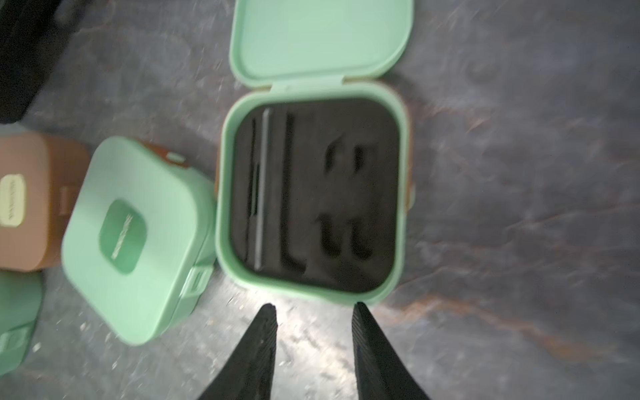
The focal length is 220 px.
- Estimate the camera's range to the brown case near (54,165). [inches]
- 7.2 in
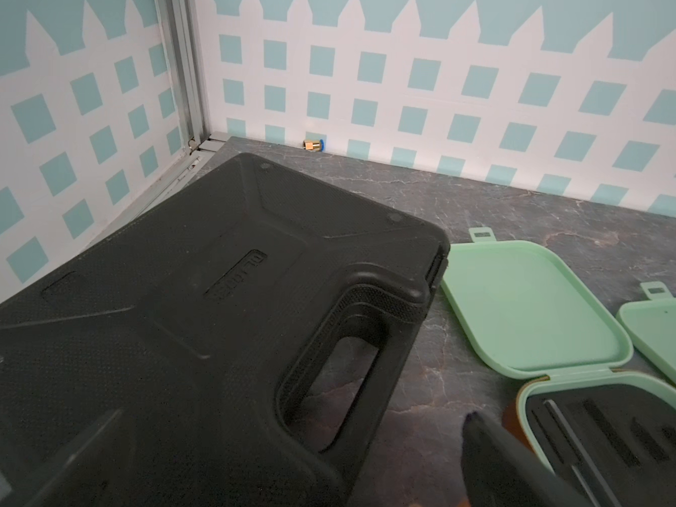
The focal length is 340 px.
- Estimate the camera's range to the lid near (539,328). [inches]
- 9.0 in
